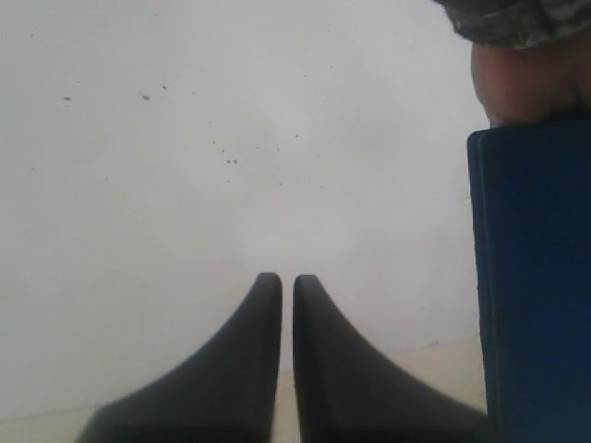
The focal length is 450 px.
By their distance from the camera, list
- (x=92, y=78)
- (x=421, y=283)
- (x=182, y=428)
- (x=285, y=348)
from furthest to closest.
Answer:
(x=421, y=283) → (x=92, y=78) → (x=285, y=348) → (x=182, y=428)

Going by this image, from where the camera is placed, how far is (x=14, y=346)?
1.863 feet

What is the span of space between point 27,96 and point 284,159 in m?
0.313

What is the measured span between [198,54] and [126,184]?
184 mm

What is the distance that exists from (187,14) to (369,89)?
25.2 centimetres

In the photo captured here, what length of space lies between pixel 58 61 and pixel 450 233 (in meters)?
0.565

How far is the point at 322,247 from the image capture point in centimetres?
63.5

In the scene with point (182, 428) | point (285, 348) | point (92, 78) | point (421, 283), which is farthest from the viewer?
point (421, 283)

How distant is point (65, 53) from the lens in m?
0.539

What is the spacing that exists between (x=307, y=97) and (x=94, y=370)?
45.1 cm

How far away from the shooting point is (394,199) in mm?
647

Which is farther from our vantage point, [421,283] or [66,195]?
[421,283]

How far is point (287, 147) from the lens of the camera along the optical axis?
1.983 feet

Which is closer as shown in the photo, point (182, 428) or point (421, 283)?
point (182, 428)

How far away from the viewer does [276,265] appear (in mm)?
624

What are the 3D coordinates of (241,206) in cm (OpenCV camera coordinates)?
(-6.9, 0.7, 60.2)

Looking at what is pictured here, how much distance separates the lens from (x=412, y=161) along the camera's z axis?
643mm

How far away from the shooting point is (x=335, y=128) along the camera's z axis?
2.016ft

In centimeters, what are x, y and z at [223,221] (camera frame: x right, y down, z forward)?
(-9.2, 2.8, 60.0)

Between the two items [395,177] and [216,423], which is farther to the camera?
[395,177]

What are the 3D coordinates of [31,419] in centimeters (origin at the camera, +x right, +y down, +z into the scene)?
(-33.3, 27.8, 58.4)

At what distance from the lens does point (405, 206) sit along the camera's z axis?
65.2 cm

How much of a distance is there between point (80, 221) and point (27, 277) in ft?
0.302
